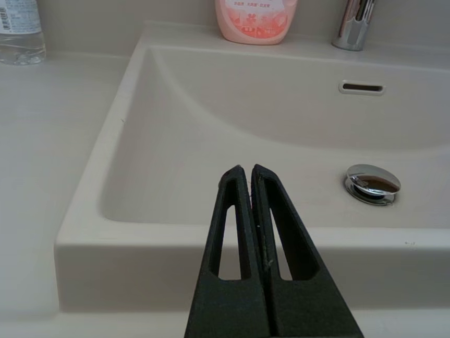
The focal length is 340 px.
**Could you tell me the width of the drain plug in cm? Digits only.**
6.3

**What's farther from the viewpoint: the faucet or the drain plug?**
faucet

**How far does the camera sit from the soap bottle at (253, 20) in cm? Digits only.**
45.8

